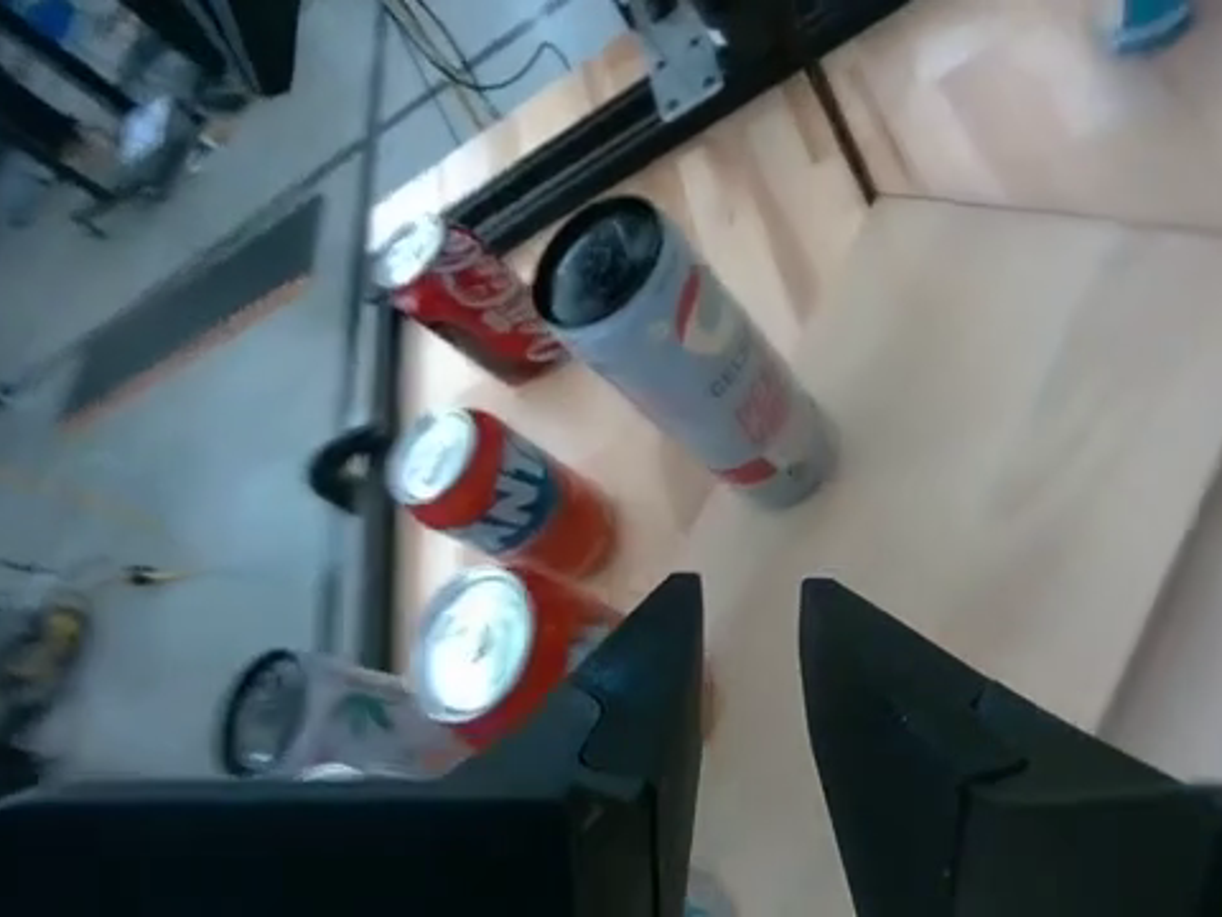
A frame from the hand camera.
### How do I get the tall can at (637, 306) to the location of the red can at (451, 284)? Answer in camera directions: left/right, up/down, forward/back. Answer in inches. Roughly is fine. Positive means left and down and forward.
(5, -2, 9)

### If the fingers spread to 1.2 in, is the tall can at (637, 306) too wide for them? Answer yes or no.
Yes

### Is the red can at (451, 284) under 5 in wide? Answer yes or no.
Yes

